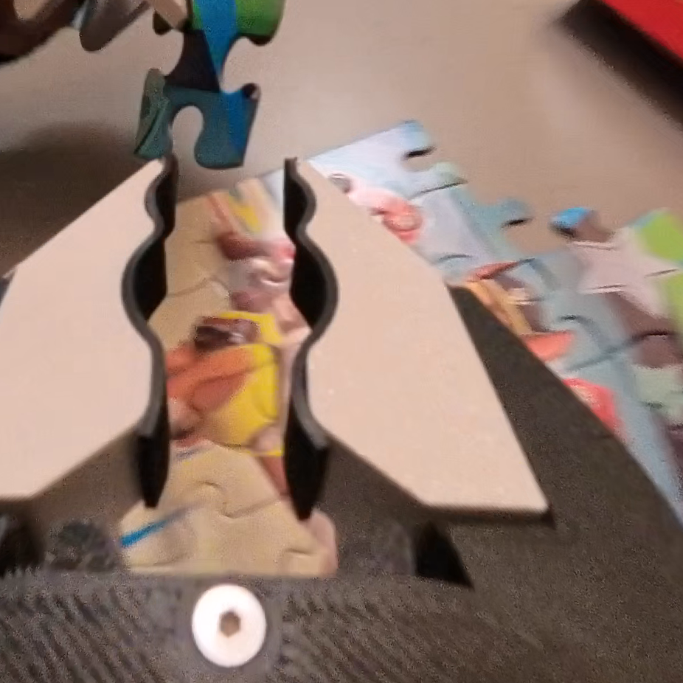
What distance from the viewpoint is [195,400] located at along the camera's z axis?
21.6 centimetres

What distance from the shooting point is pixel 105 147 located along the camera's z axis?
271 mm

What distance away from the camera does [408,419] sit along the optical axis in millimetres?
78

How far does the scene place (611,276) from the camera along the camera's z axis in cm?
24.5

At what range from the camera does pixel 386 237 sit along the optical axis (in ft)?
0.347

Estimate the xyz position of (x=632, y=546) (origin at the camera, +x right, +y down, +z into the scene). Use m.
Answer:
(0.027, 0.019, 0.072)

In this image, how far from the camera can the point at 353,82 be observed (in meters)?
0.294

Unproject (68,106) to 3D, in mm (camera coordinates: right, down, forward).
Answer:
(-149, -126, 284)

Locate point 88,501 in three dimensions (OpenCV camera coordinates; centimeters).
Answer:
(-2.9, 1.8, 6.8)

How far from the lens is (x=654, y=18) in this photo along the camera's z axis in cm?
27.4

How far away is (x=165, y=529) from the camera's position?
0.198 meters

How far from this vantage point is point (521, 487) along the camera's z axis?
0.243 ft
